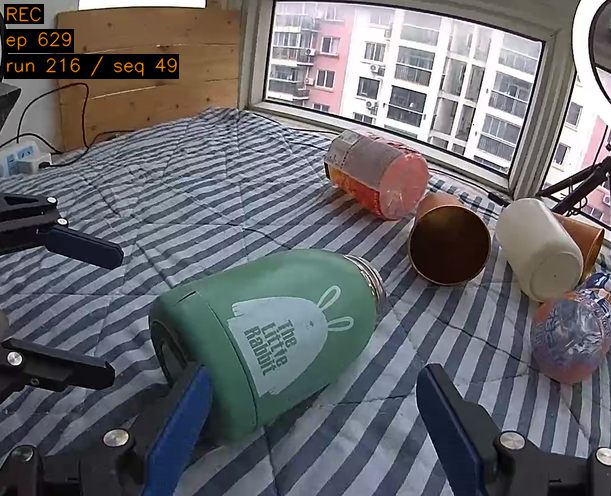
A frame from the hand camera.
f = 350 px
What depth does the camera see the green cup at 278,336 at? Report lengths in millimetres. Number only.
141
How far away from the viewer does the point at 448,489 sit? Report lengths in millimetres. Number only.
137
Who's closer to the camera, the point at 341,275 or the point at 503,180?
point at 341,275
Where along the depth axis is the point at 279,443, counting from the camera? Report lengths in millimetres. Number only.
157
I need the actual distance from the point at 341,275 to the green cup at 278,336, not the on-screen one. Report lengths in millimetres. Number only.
50
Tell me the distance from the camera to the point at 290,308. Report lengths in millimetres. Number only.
150
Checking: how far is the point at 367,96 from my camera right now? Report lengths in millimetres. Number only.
732
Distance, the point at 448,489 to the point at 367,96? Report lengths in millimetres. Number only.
757
